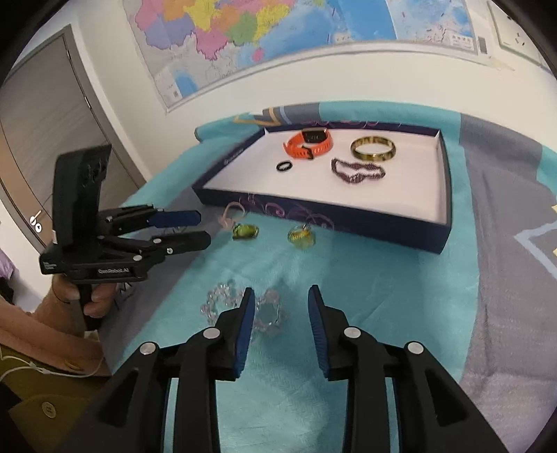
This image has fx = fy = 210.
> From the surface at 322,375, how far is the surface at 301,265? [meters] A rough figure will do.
Around 0.09 m, point to point.
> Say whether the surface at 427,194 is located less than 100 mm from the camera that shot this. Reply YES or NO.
NO.
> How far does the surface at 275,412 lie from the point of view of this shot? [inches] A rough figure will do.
It's 4 in away.
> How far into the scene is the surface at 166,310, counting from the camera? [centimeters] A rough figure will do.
Roughly 18 cm from the viewpoint.
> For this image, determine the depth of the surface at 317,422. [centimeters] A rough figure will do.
Depth: 9 cm.
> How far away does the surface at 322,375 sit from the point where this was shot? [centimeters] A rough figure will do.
11 cm, roughly.
